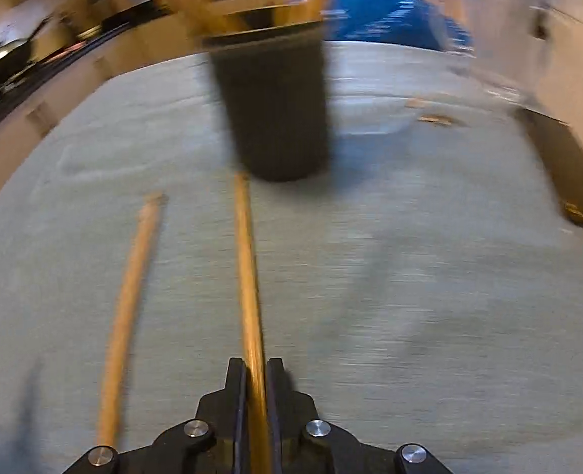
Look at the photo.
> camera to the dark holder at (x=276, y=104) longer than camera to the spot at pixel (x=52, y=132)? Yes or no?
no
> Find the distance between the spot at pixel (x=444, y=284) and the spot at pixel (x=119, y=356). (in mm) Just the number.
168
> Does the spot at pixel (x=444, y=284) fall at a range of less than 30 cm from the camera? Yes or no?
yes
